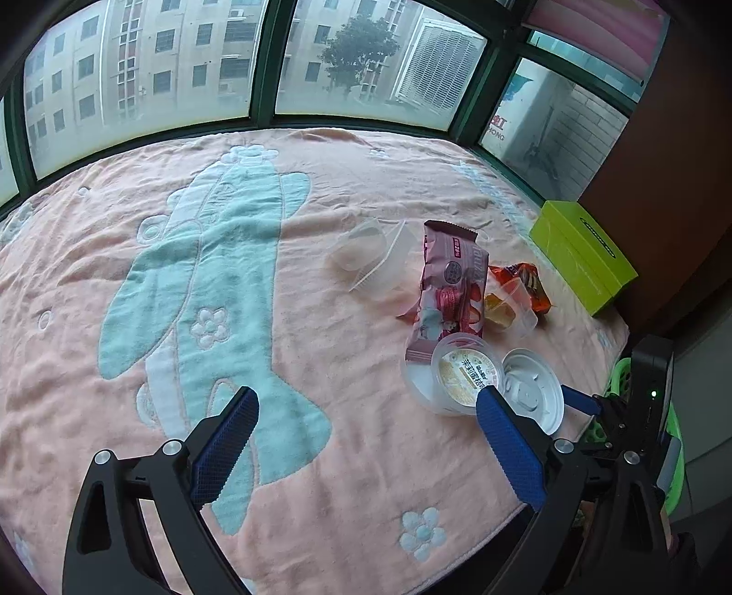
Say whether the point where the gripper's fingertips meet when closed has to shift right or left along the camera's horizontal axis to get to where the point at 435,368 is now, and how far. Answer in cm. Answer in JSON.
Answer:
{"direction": "right", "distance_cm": 5.2}

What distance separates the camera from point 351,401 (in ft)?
0.683

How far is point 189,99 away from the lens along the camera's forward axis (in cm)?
36.9

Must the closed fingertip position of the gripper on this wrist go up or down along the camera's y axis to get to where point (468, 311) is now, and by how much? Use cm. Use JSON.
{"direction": "up", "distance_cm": 3.5}

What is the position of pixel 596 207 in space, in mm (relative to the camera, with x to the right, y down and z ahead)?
(490, -221, 415)

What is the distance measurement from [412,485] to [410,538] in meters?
0.043

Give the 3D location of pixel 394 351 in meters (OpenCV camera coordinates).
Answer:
(0.026, 0.035, 0.244)

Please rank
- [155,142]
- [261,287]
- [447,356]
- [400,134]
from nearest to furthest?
[447,356], [261,287], [155,142], [400,134]

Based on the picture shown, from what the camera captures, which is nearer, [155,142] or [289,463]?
[289,463]

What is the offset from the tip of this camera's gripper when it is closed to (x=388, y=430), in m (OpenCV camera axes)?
(0.018, 0.056, 0.070)

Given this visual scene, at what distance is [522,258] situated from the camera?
406 mm

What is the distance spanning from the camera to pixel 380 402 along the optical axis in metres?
0.213

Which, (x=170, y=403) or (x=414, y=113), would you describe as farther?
(x=414, y=113)

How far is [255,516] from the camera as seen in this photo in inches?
5.47

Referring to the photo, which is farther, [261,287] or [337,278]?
[337,278]

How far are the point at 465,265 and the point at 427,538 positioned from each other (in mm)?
230

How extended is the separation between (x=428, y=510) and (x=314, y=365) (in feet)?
0.479

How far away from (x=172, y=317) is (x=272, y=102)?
0.519 metres

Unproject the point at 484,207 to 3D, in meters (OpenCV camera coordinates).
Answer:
(0.229, -0.200, 0.480)

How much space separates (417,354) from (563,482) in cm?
17.7

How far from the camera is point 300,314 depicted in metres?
0.244

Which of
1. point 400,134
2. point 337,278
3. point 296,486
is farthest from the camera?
point 400,134

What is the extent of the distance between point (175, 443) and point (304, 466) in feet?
0.410

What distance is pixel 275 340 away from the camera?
0.222m

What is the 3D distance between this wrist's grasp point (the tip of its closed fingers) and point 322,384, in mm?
89

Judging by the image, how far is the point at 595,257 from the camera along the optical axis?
1.126 feet

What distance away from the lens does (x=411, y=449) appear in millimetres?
195
